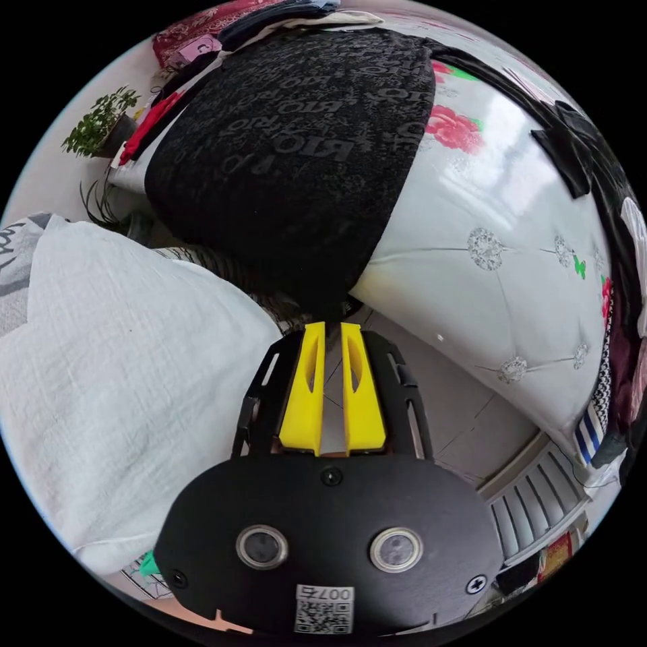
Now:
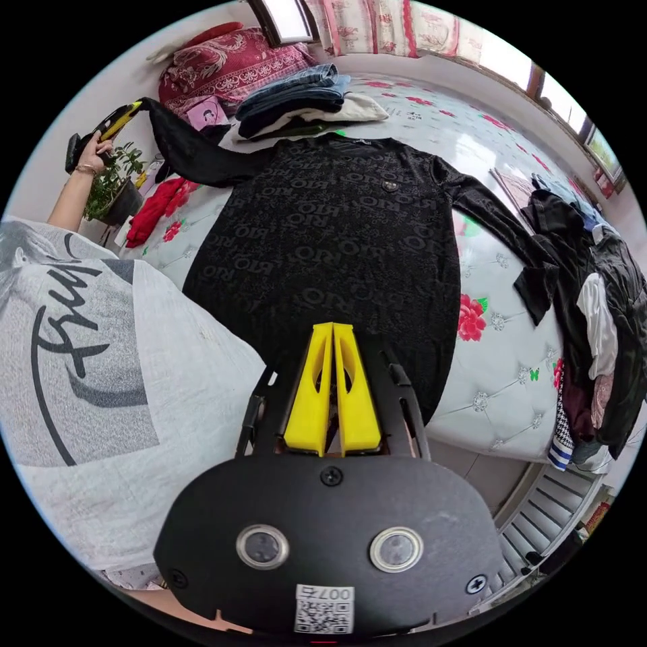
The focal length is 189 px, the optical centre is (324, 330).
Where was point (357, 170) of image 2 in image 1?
out of view
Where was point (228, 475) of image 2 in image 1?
on the gripper
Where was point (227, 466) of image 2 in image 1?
on the gripper
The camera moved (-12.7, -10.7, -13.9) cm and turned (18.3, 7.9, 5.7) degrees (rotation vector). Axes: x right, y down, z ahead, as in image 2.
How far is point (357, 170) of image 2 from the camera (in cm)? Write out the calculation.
In image 1: out of view, so can't triangulate
Depth: about 35.6 cm
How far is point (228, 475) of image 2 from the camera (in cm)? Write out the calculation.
In image 1: it moves with the camera, so can't triangulate
Depth: about 4.3 cm
